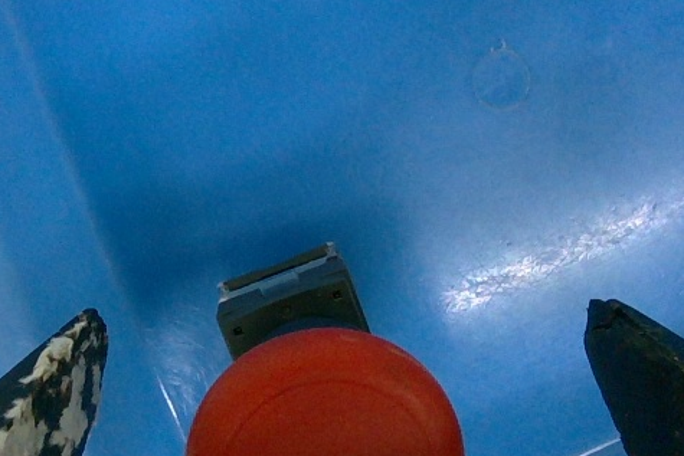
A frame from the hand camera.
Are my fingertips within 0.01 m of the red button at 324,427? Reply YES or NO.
NO
